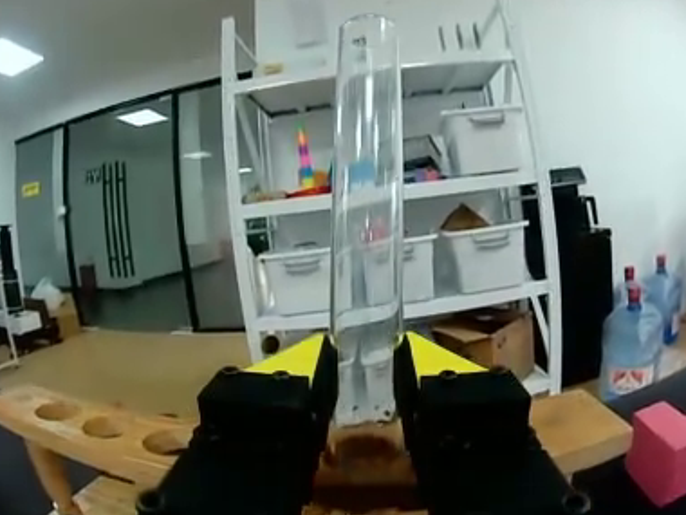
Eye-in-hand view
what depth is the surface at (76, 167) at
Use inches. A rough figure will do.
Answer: I'd estimate 133 in.
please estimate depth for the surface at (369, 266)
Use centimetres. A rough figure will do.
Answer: That's 12 cm.
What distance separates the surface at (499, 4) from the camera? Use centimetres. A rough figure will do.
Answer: The surface at (499, 4) sits about 115 cm away.
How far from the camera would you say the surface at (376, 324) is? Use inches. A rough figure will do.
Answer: Depth: 4 in.
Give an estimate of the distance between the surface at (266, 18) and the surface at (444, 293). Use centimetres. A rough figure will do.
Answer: 167 cm
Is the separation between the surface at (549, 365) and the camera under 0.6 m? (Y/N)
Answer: N.
